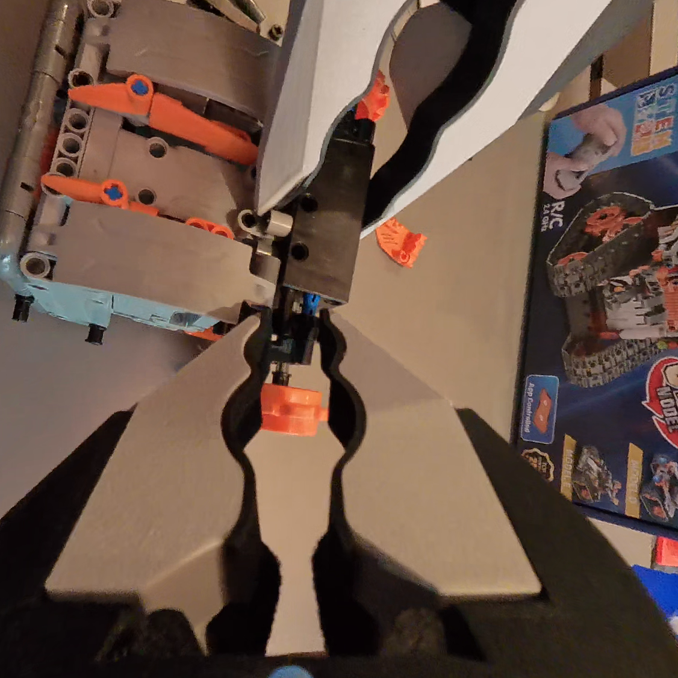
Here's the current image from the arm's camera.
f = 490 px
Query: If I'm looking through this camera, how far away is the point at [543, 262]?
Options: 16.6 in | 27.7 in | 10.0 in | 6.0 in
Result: 16.6 in
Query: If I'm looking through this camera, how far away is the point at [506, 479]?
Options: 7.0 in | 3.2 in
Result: 3.2 in
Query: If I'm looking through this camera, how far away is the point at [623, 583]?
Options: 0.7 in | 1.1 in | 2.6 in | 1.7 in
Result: 2.6 in
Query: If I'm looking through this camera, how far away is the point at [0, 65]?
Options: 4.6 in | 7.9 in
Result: 7.9 in
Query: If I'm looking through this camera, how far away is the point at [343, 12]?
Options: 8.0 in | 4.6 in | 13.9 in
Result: 4.6 in
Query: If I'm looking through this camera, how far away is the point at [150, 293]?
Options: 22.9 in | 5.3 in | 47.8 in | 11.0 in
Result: 5.3 in
